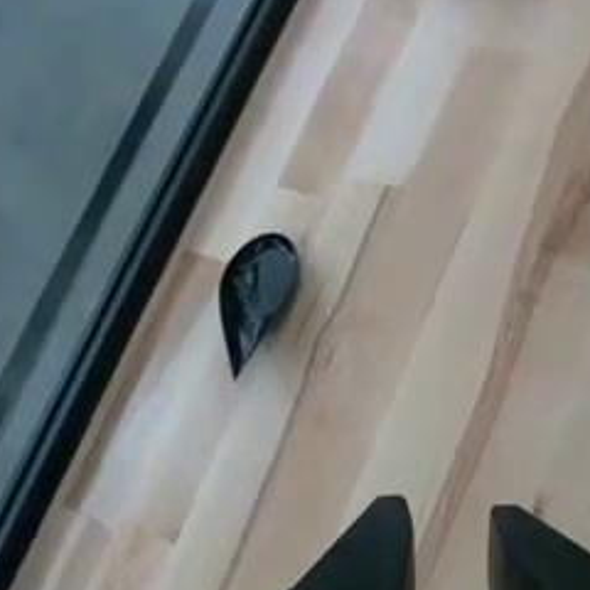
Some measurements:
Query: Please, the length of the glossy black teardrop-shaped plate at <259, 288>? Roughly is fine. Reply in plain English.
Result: The actual length of the glossy black teardrop-shaped plate at <259, 288> is close to 7 cm.
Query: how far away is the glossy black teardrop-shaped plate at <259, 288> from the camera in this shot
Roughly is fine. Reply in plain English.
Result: The distance between the lens and the glossy black teardrop-shaped plate at <259, 288> is 46 cm.
